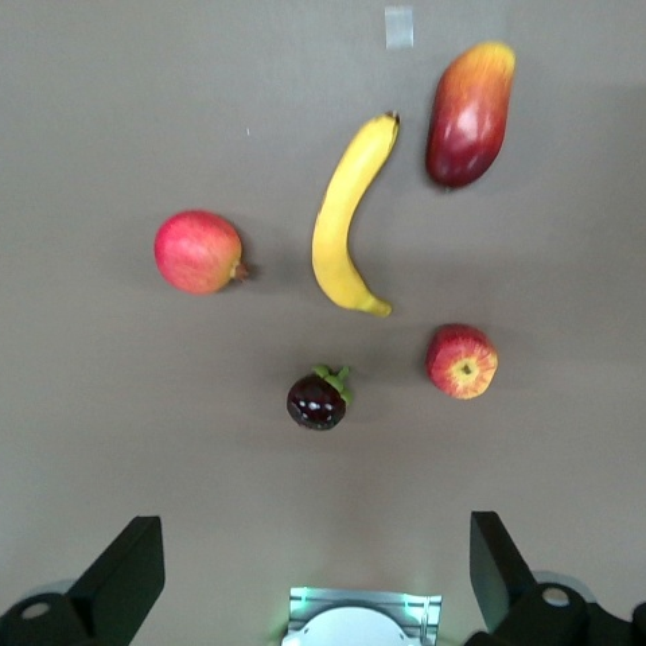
Please work out how wide the fruit group at (473, 93) is.
a. 0.030 metres
b. 0.132 metres
c. 0.063 metres
Answer:
c
Determine the physical width of the pinkish-red round fruit at (197, 245).
a. 0.043 metres
b. 0.076 metres
Answer:
b
